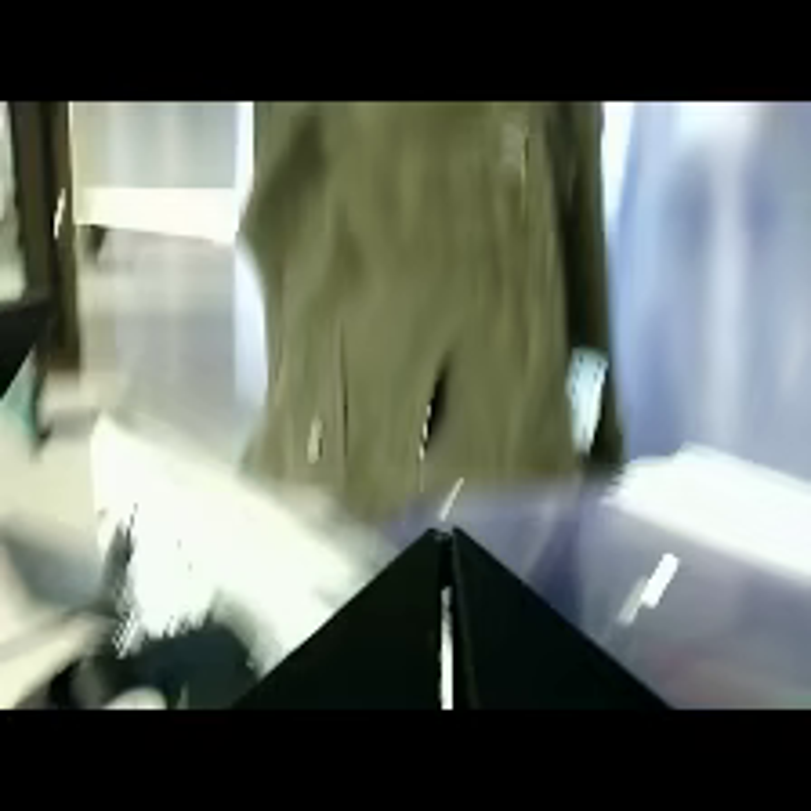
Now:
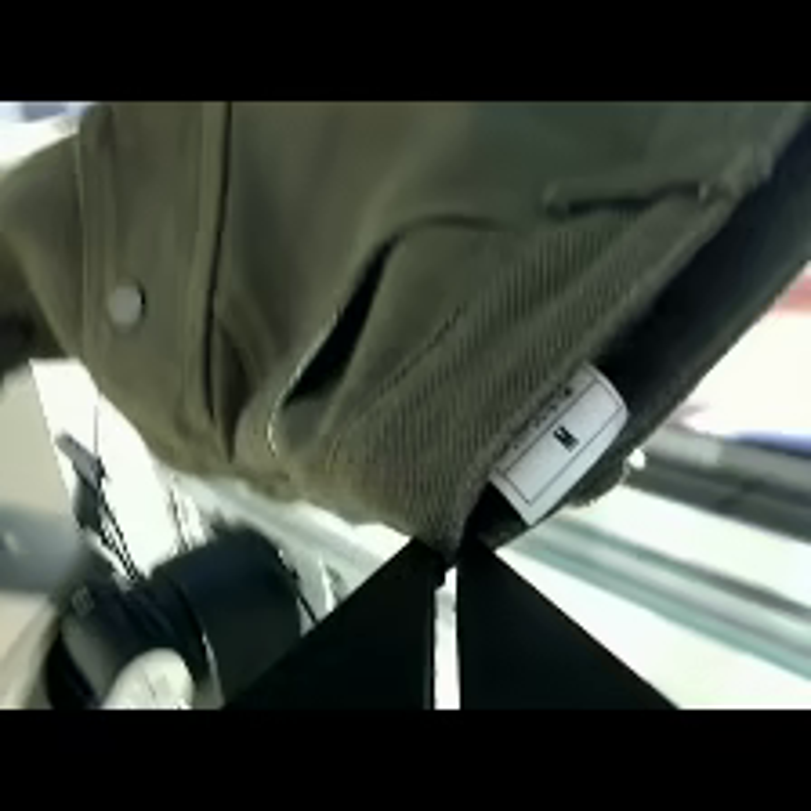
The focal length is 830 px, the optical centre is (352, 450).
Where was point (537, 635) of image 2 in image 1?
on the gripper
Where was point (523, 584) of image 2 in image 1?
on the gripper
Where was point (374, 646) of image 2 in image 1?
on the gripper
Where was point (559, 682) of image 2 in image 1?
on the gripper
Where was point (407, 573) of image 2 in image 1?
on the gripper
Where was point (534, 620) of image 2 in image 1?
on the gripper
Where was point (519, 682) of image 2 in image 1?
on the gripper
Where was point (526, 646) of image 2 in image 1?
on the gripper
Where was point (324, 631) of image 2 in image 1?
on the gripper
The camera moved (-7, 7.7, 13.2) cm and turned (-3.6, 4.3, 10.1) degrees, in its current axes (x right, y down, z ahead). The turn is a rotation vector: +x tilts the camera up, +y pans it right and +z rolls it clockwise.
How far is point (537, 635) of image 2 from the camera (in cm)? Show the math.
Match in image 1: it moves with the camera, so can't triangulate
Estimated depth: about 11.9 cm
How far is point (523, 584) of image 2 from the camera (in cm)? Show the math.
Match in image 1: it moves with the camera, so can't triangulate
Estimated depth: about 13.8 cm
